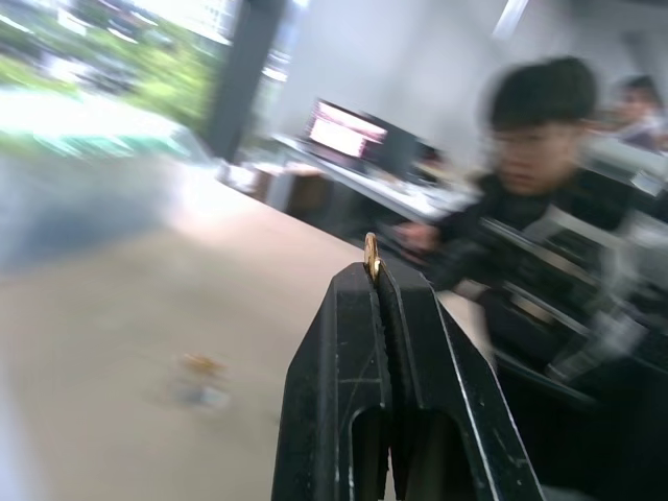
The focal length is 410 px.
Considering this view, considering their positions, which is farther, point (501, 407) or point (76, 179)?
point (76, 179)

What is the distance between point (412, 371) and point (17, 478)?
0.879ft

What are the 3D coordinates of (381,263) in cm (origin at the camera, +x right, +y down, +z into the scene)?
(1.0, 0.2, 8.6)

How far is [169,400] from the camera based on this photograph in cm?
30.4

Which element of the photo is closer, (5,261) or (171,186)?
(5,261)

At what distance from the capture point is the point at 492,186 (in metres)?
0.90

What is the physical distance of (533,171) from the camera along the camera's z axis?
839 millimetres

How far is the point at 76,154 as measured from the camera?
394 mm

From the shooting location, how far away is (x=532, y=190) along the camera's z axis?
0.85 m

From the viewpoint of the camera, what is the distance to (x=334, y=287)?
3.10 inches

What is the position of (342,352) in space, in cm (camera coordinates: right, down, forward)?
(0.1, 1.5, 6.1)

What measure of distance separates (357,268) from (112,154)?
16.82 inches

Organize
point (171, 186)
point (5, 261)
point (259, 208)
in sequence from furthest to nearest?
point (259, 208) > point (171, 186) > point (5, 261)

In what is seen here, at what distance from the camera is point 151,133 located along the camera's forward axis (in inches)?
19.06

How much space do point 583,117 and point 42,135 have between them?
875 millimetres

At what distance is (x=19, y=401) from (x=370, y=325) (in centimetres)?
29.9

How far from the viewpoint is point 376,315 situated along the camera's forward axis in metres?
0.07

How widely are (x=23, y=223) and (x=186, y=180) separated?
8.44 inches

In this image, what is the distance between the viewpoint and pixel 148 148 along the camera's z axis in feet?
1.54

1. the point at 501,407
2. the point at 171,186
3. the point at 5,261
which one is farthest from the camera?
the point at 171,186

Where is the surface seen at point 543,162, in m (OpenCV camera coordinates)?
(0.423, -0.182, 0.829)

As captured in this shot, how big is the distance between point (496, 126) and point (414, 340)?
0.88 m
